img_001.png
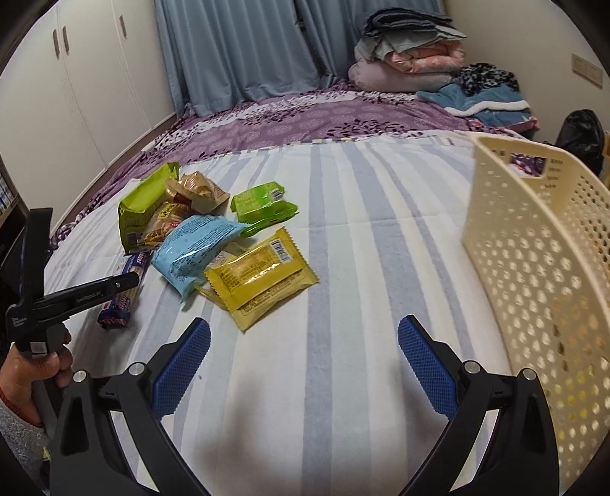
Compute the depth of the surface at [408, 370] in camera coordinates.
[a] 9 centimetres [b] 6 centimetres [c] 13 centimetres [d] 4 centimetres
[c] 13 centimetres
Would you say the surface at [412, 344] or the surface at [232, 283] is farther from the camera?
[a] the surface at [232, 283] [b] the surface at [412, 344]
[a] the surface at [232, 283]
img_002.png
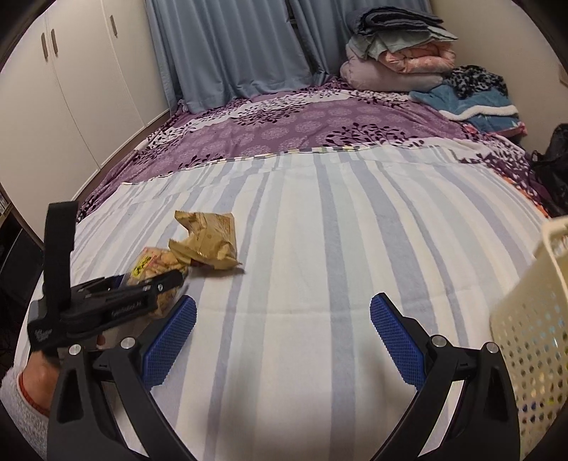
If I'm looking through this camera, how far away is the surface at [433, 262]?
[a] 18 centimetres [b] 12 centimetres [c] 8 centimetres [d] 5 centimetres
[a] 18 centimetres
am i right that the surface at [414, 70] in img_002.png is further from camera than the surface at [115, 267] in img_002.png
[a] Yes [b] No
[a] Yes
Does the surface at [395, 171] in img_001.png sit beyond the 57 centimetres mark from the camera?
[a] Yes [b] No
[b] No
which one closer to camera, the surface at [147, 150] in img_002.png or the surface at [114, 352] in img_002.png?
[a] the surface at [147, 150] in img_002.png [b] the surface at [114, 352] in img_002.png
[b] the surface at [114, 352] in img_002.png
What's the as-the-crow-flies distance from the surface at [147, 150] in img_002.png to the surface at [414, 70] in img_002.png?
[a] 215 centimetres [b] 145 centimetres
[b] 145 centimetres
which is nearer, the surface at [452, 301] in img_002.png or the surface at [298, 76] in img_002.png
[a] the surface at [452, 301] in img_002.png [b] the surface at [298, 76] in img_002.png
[a] the surface at [452, 301] in img_002.png
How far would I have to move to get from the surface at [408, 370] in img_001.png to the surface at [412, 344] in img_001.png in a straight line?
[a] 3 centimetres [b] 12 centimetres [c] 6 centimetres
[c] 6 centimetres
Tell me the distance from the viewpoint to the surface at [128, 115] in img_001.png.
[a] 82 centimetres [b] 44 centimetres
[a] 82 centimetres
